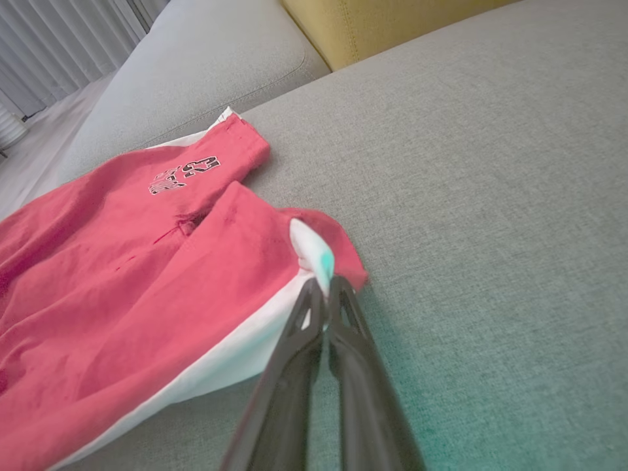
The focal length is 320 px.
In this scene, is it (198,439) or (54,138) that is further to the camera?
(54,138)

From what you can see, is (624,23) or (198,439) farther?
(624,23)

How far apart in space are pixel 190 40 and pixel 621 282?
94.8 cm

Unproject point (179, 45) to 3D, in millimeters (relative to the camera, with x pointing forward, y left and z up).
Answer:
(812, 324, 457)

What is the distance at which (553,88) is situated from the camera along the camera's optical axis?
21.9cm

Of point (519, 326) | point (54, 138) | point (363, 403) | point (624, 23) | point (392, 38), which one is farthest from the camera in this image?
point (54, 138)

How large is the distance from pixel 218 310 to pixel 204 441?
0.064 metres

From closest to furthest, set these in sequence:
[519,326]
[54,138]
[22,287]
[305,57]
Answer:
[519,326], [22,287], [305,57], [54,138]

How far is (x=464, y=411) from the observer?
0.119m

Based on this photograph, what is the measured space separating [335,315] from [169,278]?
10.5cm

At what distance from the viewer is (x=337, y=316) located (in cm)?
8.5

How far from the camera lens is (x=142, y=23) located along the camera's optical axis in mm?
3074

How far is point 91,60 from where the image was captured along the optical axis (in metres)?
3.204

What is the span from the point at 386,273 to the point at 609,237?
0.102 metres

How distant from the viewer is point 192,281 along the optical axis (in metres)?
0.151

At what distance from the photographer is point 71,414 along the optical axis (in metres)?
0.130

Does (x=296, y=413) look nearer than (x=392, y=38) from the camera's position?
Yes

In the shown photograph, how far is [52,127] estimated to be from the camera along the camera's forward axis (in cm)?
258.0

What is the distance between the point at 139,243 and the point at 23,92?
14.279ft

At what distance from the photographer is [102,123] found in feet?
2.094

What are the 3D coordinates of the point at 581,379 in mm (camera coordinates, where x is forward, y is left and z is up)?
(113, -102, -54)

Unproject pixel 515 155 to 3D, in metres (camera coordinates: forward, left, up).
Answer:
(0.188, -0.118, 0.047)

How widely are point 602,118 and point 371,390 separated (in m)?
0.225
